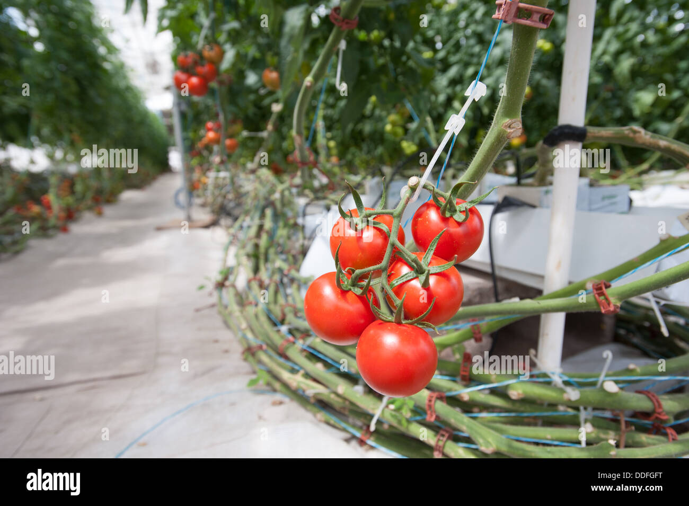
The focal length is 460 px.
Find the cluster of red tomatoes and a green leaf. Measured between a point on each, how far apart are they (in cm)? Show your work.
Cluster of red tomatoes: at (418, 298), depth: about 35.9 cm
Green leaf: at (292, 44), depth: about 74.8 cm
Offset across the image: about 40.5 cm
Depth offset = 74.8 - 35.9 = 38.9 cm
Total distance = sqrt(offset across the image^2 + depth offset^2) = sqrt(40.5^2 + 38.9^2) = 56.2 cm
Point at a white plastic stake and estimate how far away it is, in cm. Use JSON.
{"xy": [452, 129], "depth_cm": 39.2}
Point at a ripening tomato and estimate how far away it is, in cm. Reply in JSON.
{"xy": [396, 358], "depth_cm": 34.8}
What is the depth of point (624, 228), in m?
0.67
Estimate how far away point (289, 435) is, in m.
0.76
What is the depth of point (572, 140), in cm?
60.8
